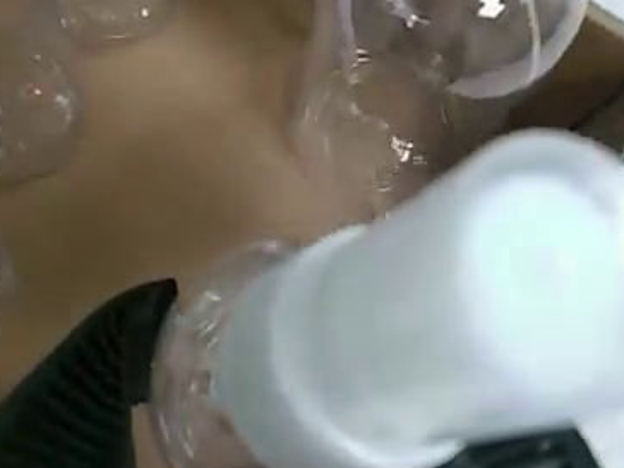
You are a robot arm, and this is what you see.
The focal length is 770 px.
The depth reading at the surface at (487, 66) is 122 mm.
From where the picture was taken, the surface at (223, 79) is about 208 mm away.
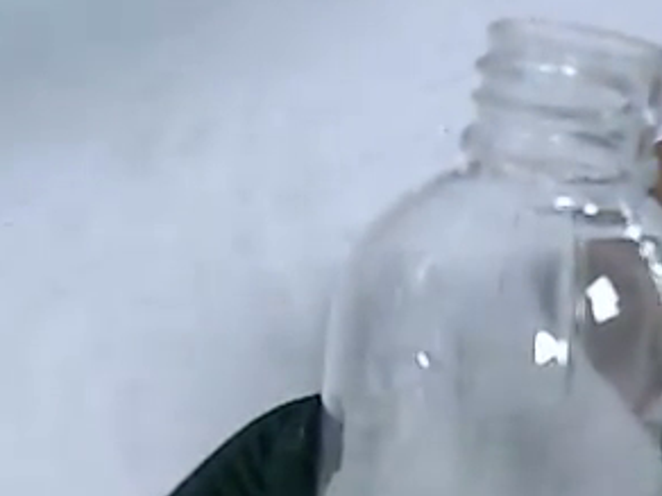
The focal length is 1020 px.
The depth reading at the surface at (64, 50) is 359 mm.
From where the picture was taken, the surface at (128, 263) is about 285 mm away.
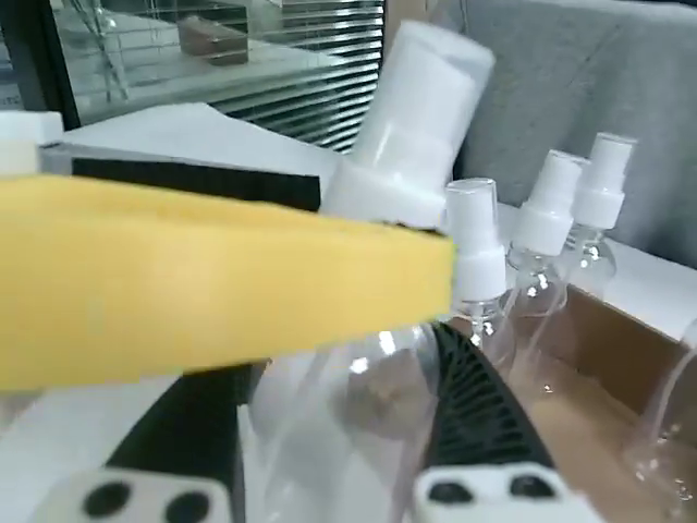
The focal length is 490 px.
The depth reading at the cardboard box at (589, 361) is 295 mm.
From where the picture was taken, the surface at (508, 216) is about 465 mm away.
